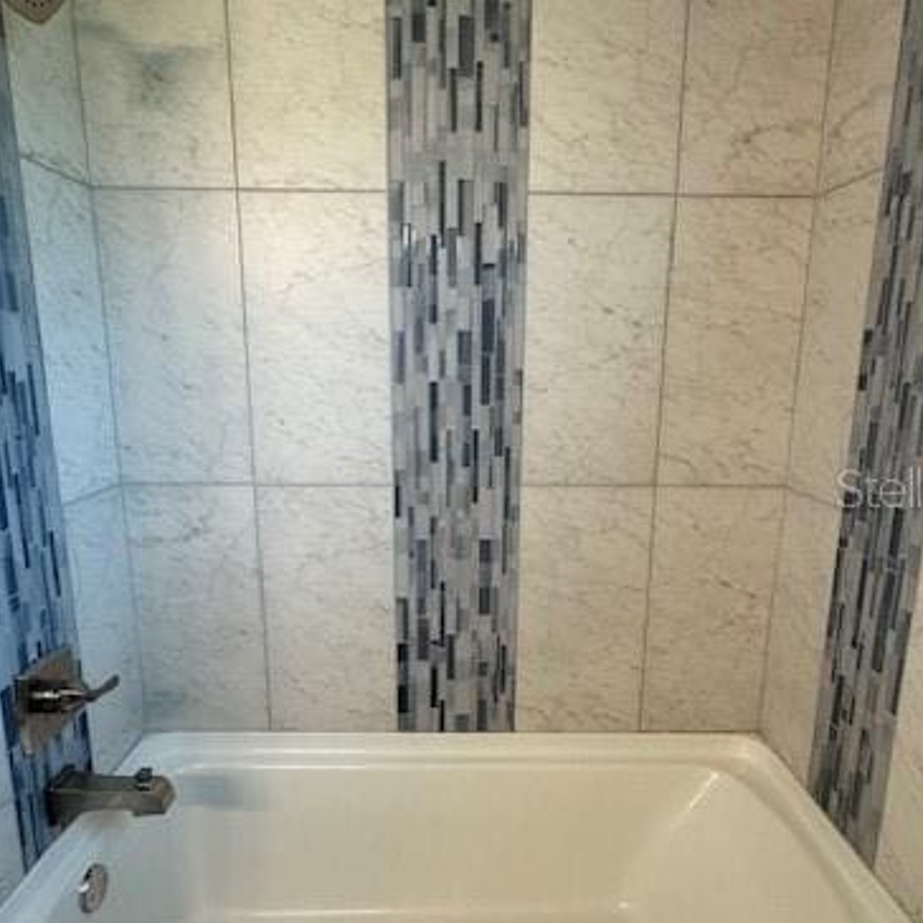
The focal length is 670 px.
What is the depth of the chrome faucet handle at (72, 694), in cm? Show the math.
Opposite edges: (25, 748), (117, 674)
True size ≈ 18.4 cm
Size in pixels = √((117 - 25)² + (748 - 674)²) = 118 px
Depth = focal length × true size / size in pixels = 670 × 18.4 / 118 = 104.5 cm
